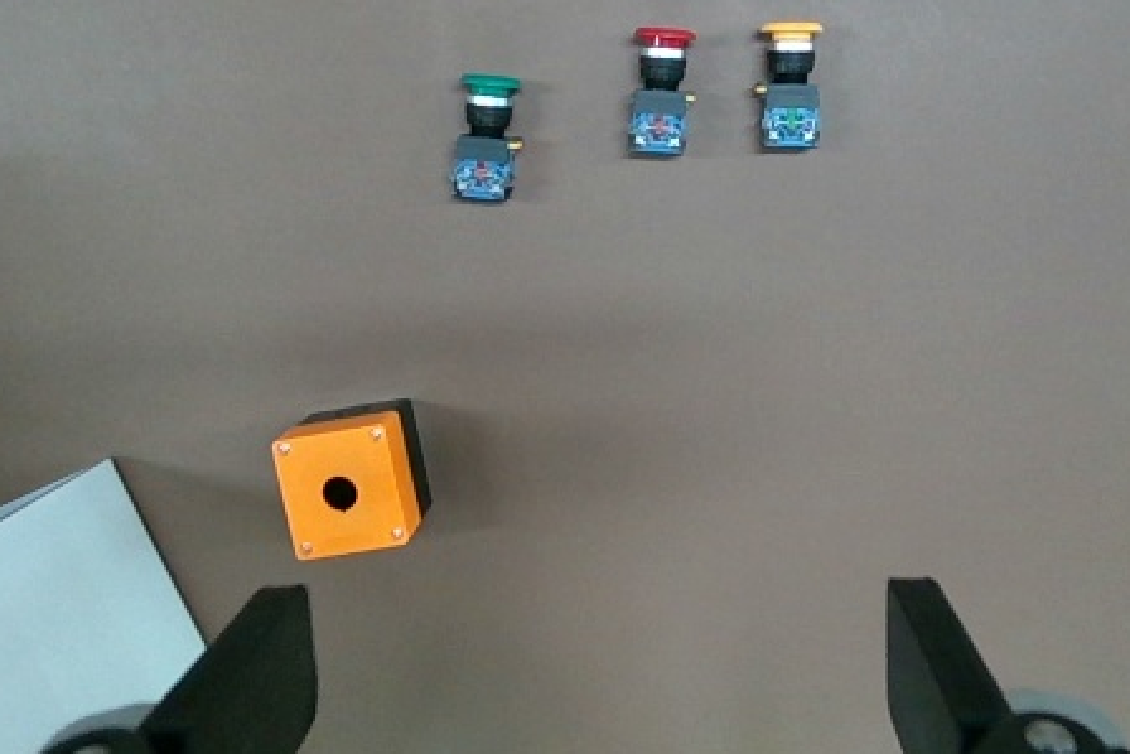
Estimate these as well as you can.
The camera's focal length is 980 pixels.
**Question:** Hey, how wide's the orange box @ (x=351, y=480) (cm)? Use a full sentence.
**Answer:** Side to side, the width of the orange box @ (x=351, y=480) is about 8.7 cm.

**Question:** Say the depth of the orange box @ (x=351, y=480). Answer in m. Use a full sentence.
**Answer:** Relative to the camera, the orange box @ (x=351, y=480) sits at a depth of 0.601 m.

